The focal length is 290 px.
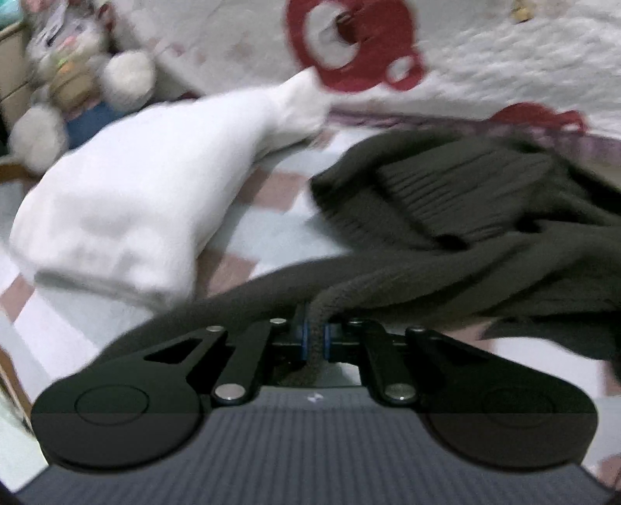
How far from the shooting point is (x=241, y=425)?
5.1cm

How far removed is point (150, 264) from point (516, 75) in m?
0.494

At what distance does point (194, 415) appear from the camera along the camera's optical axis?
51 mm

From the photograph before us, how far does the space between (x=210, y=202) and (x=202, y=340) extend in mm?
159

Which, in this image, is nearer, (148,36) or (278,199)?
(278,199)

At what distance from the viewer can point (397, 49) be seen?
13.52 inches

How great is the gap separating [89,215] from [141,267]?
3.04 inches

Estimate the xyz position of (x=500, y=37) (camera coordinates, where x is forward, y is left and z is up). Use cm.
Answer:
(26.0, -26.2, 29.5)

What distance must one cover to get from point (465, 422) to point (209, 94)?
0.625m

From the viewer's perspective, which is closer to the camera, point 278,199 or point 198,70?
point 278,199

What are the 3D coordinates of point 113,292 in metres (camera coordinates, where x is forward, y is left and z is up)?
(0.205, 0.176, -0.040)

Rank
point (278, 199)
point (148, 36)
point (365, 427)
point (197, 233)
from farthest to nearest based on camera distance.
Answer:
1. point (148, 36)
2. point (278, 199)
3. point (197, 233)
4. point (365, 427)

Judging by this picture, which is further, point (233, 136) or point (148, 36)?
point (148, 36)

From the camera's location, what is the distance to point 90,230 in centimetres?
18.5

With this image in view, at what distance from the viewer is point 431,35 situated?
1.006ft

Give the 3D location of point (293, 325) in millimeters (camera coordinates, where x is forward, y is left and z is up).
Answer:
(107, 8, -30)

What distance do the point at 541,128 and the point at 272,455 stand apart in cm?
49.9

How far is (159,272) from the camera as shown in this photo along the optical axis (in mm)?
173

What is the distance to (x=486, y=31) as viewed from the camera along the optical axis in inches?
10.39

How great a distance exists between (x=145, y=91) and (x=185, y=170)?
393 mm

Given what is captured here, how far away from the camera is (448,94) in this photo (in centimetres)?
35.8

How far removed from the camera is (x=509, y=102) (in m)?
0.317

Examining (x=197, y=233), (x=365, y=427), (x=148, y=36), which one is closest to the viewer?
(x=365, y=427)
